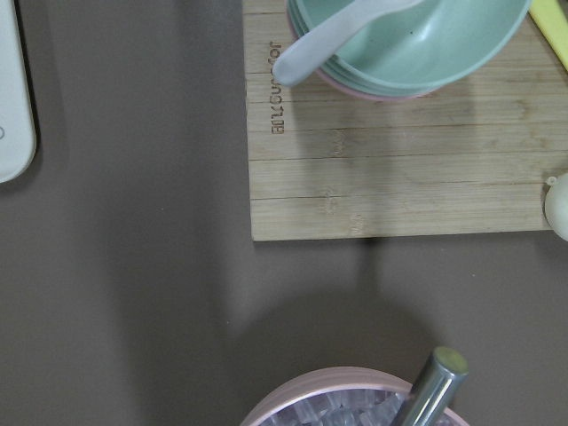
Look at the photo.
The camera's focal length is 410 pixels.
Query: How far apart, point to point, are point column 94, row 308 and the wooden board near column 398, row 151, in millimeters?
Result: Looks like 281 mm.
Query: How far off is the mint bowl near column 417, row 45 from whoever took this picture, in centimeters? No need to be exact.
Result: About 27 cm from the camera.
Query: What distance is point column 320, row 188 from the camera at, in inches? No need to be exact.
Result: 13 in.
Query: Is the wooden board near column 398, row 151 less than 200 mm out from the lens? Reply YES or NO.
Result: NO
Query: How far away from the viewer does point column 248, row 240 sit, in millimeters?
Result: It's roughly 339 mm from the lens.
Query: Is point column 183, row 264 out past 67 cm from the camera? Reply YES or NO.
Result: NO
